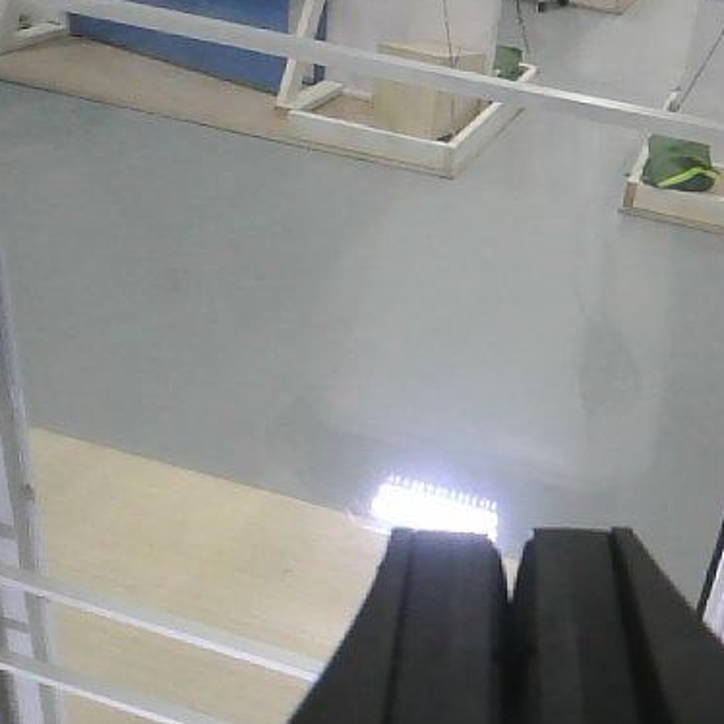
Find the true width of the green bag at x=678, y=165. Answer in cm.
Around 2.5 cm, I'd say.
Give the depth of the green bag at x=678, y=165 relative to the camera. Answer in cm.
It's roughly 49.5 cm from the lens.
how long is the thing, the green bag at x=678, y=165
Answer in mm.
close to 37 mm
